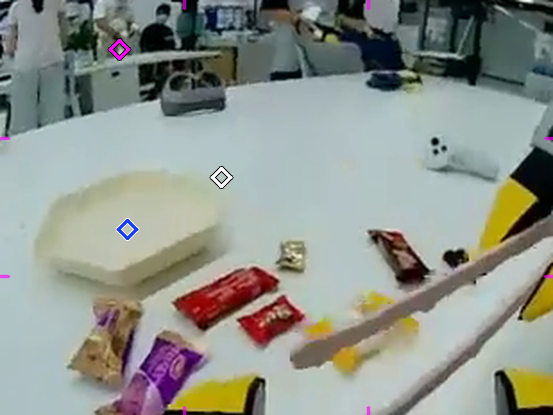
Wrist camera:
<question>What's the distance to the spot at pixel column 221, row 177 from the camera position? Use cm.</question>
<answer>Its depth is about 53.3 centimeters.</answer>
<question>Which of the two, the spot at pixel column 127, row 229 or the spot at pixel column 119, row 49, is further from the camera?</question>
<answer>The spot at pixel column 119, row 49 is deeper.</answer>
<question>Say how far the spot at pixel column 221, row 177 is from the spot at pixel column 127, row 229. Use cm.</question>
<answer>roughly 17.5 centimeters</answer>
